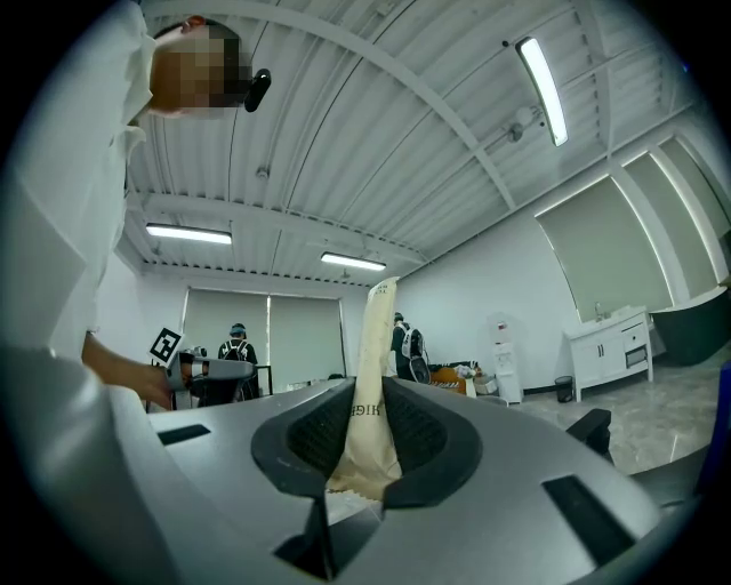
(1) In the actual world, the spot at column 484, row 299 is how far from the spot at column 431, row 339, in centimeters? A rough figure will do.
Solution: 139 cm
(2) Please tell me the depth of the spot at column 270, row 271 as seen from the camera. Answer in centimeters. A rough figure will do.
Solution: 344 cm
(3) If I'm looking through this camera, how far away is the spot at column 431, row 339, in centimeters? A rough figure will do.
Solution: 347 cm
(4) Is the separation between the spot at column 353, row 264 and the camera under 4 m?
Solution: yes
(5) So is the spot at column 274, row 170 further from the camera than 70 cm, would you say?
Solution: yes
